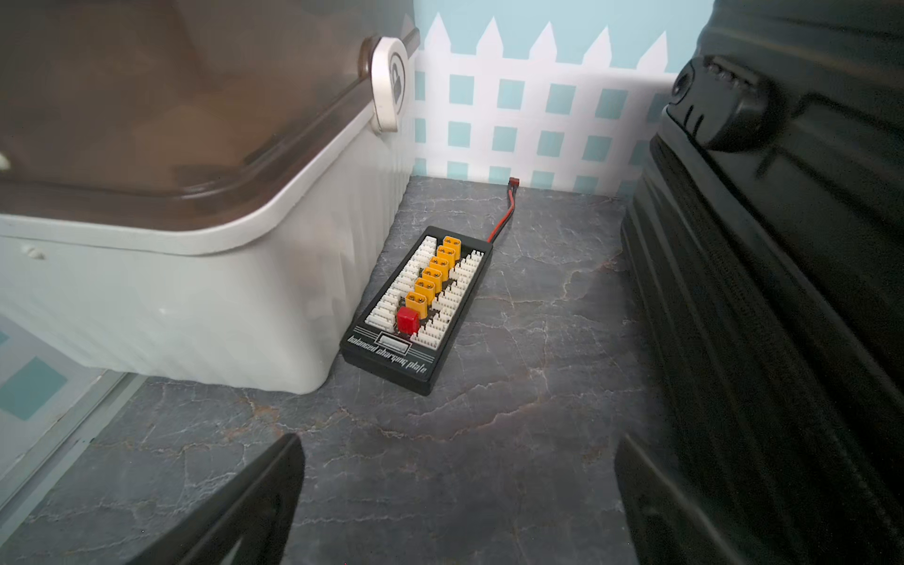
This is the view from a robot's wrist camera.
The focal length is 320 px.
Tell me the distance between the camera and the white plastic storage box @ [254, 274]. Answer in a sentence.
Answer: The white plastic storage box @ [254, 274] sits about 128 millimetres away.
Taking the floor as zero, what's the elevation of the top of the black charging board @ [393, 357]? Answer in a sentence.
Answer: Its top is 17 millimetres up.
